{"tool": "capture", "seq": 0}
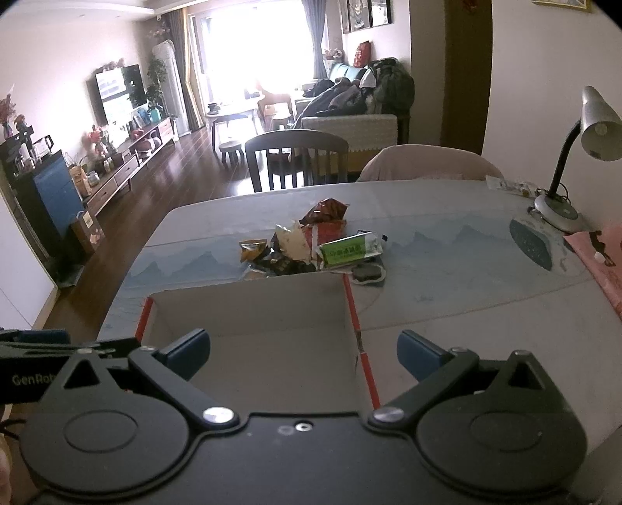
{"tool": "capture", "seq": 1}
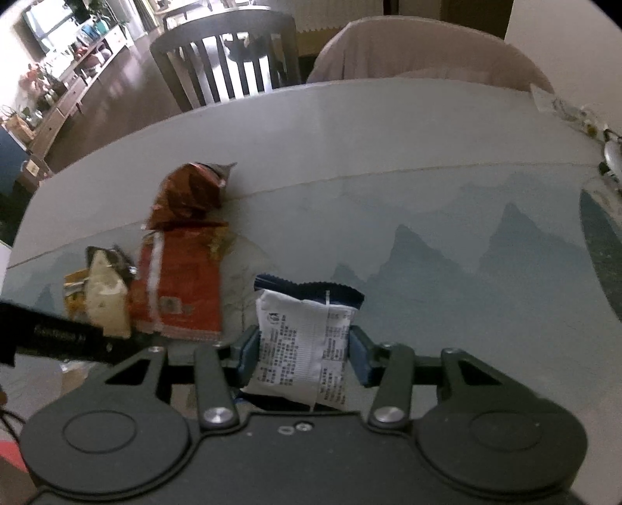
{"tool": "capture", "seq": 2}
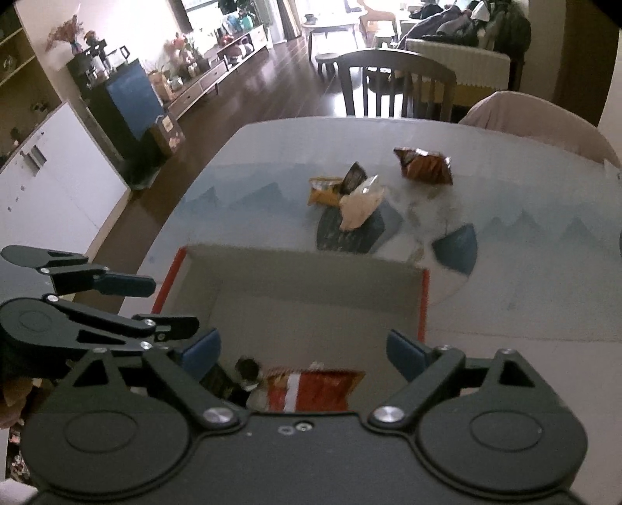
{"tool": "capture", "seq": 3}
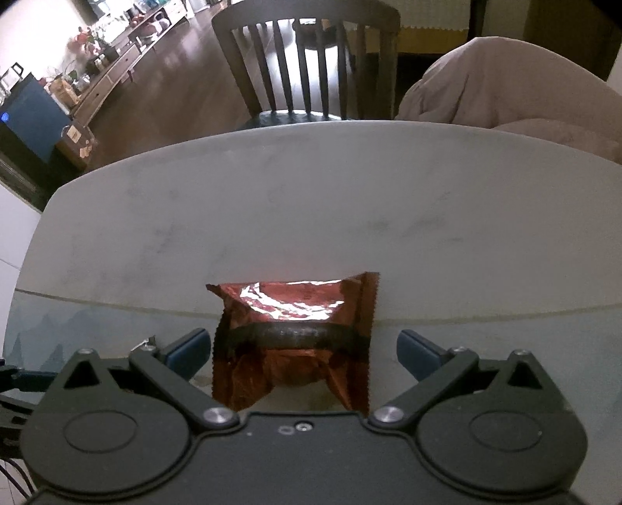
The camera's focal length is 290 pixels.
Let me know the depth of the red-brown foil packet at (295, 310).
12.5 centimetres, roughly.

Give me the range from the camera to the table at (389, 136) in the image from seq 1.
Roughly 29.1 centimetres.

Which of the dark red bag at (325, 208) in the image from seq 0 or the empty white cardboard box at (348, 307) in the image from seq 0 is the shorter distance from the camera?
The nearer one is the empty white cardboard box.

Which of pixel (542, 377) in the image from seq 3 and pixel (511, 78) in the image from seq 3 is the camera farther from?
pixel (511, 78) in the image from seq 3

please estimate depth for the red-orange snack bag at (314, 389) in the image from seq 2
Maybe 23.5 centimetres.

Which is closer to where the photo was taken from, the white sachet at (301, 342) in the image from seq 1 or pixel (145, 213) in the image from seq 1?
It looks like the white sachet at (301, 342) in the image from seq 1 is nearer.

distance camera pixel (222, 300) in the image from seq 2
Looks like 39.2 centimetres.

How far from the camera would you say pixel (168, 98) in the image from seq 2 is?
Depth: 201.6 centimetres.

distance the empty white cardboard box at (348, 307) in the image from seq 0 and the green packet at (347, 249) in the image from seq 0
19.2 centimetres

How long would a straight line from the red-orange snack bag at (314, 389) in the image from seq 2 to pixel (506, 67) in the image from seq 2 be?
About 202.1 centimetres apart.

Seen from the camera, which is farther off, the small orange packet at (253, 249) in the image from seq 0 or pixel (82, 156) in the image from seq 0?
Pixel (82, 156) in the image from seq 0 sits farther back.

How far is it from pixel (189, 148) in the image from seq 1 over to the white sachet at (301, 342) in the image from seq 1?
That's roughly 30.0 centimetres.

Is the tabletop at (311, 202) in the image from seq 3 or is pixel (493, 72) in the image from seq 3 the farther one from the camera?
That would be pixel (493, 72) in the image from seq 3.

